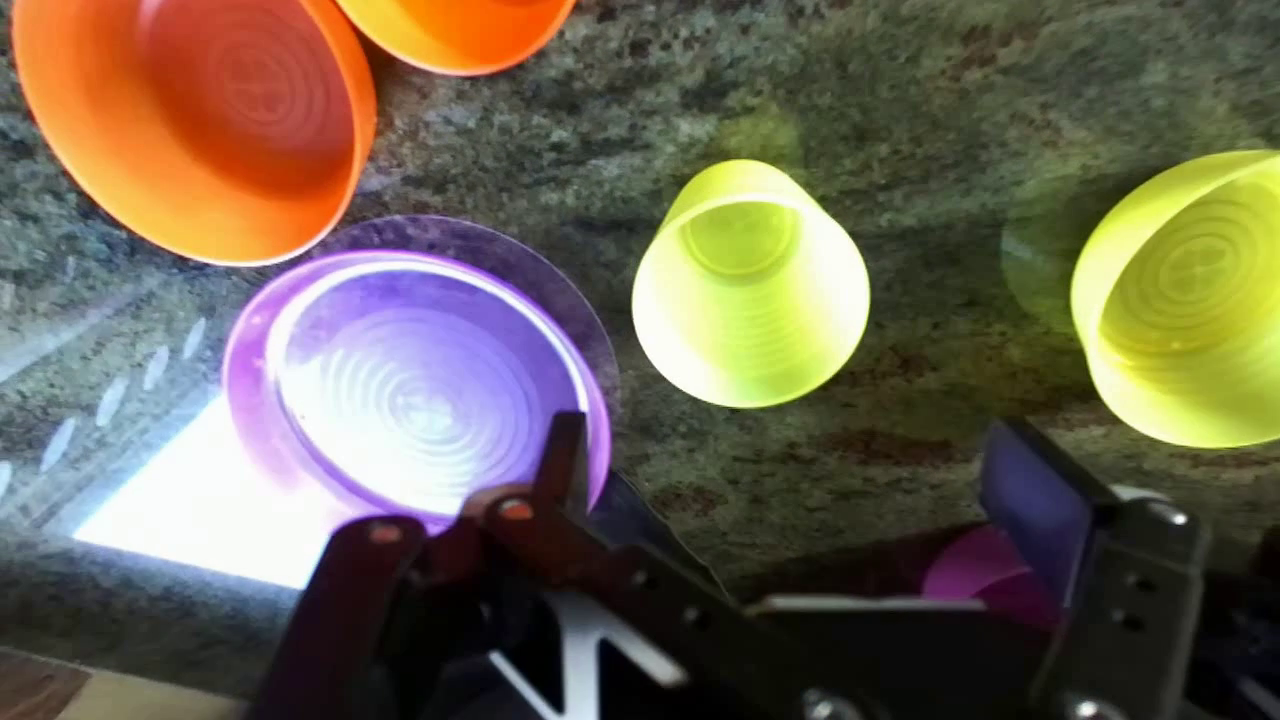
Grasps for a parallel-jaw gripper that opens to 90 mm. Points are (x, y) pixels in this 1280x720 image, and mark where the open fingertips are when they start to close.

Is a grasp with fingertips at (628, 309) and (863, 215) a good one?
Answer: Yes

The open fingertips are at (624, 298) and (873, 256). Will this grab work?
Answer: Yes

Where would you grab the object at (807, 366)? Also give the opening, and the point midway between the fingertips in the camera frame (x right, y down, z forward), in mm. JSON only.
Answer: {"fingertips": [[622, 296], [875, 263]], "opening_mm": 90, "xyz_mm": [36, -30, 262]}

